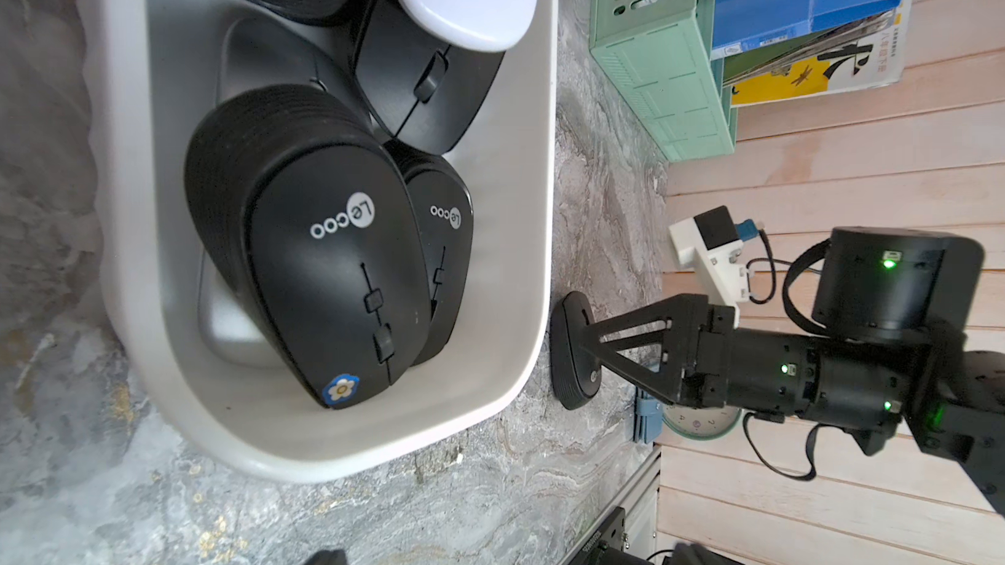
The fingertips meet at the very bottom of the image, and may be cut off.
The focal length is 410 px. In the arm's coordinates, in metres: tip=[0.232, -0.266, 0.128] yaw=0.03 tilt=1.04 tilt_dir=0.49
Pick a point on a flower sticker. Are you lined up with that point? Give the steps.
Flower sticker: at (341, 390)
Where the gripper would land if lowered straight down: (258, 456)
Offset right in the image ≈ 0.009 m
Offset up in the image ≈ 0.027 m
Image right, in the arm's axes = (cos(yaw), sin(yaw)) = (cos(0.03), sin(0.03)) = (1.000, 0.030)
Image up, in the arm's axes = (-sin(yaw), cos(yaw)) = (-0.030, 1.000)
Move = offset right × image right + offset up × image up = 0.009 × (1.000, 0.030) + 0.027 × (-0.030, 1.000) = (0.008, 0.027) m
Target = tip + move = (0.232, -0.266) + (0.008, 0.027) = (0.240, -0.239) m
Length of the move = √(0.008² + 0.027²) = 0.028 m
Lined up (within 0.02 m)? 0.028 ≥ 0.02, so no
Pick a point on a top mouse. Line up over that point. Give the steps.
Top mouse: at (423, 80)
Where the gripper would land if lowered straight down: (258, 456)
Offset right in the image ≈ 0.041 m
Offset up in the image ≈ 0.133 m
Image right, in the arm's axes = (cos(yaw), sin(yaw)) = (cos(0.03), sin(0.03)) = (1.000, 0.030)
Image up, in the arm's axes = (-sin(yaw), cos(yaw)) = (-0.030, 1.000)
Move = offset right × image right + offset up × image up = 0.041 × (1.000, 0.030) + 0.133 × (-0.030, 1.000) = (0.037, 0.134) m
Target = tip + move = (0.232, -0.266) + (0.037, 0.134) = (0.269, -0.132) m
Length of the move = √(0.037² + 0.134²) = 0.139 m
Lined up to begin with (within 0.02 m)? 0.139 ≥ 0.02, so no
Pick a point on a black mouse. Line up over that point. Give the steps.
Black mouse: at (300, 208)
Where the gripper would land if lowered straight down: (258, 456)
Offset right in the image ≈ -0.016 m, after correcting for the viewing angle (in raw pixels, the point is right of the landing spot)
Offset up in the image ≈ 0.079 m
Image right, in the arm's axes = (cos(yaw), sin(yaw)) = (cos(0.03), sin(0.03)) = (1.000, 0.030)
Image up, in the arm's axes = (-sin(yaw), cos(yaw)) = (-0.030, 1.000)
Move = offset right × image right + offset up × image up = -0.016 × (1.000, 0.030) + 0.079 × (-0.030, 1.000) = (-0.018, 0.079) m
Target = tip + move = (0.232, -0.266) + (-0.018, 0.079) = (0.214, -0.187) m
Length of the move = √((-0.018)² + 0.079²) = 0.081 m
Lined up to begin with (within 0.02 m)? 0.081 ≥ 0.02, so no
